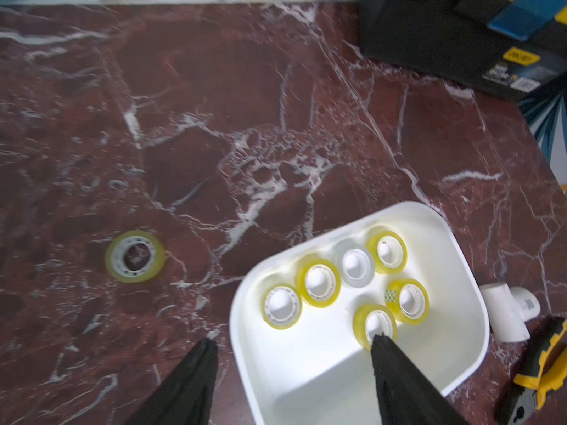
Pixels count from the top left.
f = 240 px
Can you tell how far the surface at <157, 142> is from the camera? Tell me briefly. Somewhere near 27.7cm.
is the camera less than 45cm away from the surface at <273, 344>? Yes.
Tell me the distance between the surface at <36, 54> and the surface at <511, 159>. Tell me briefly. ~68.5cm
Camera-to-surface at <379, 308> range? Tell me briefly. 26.5cm.
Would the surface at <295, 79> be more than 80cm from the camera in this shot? No.
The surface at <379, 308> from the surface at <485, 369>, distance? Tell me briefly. approx 17.7cm
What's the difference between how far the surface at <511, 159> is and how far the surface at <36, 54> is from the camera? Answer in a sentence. My estimate is 12.4cm.
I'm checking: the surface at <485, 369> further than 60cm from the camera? No.
